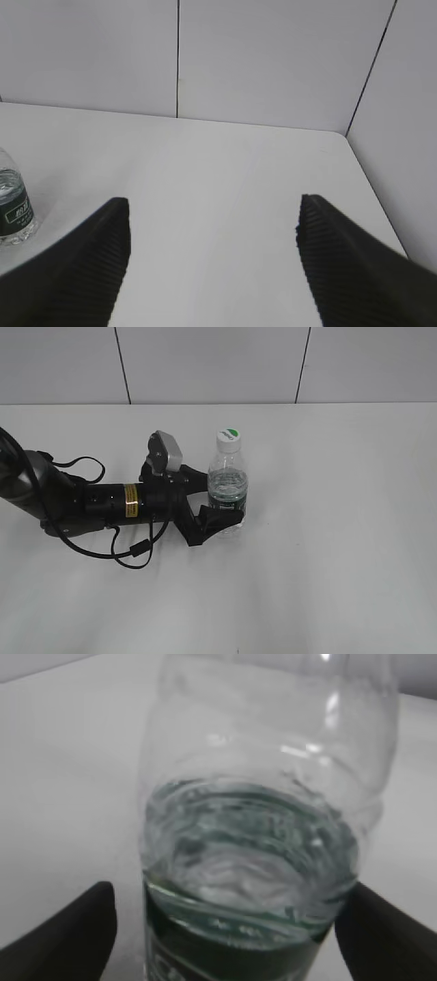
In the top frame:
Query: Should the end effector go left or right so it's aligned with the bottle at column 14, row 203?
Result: Left
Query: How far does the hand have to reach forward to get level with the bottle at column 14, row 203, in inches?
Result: 10.2 in
